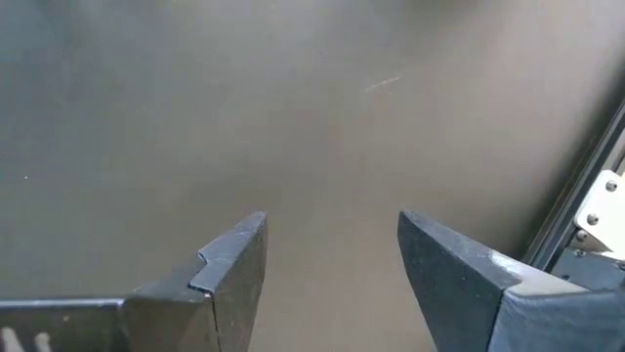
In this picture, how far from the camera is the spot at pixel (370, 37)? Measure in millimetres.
232 mm
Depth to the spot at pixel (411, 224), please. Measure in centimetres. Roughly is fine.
10 cm
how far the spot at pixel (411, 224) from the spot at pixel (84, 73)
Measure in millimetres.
223 mm
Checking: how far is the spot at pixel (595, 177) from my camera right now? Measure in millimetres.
245 mm
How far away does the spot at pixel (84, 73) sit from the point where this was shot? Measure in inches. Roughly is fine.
8 in
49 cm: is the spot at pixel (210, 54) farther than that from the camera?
No
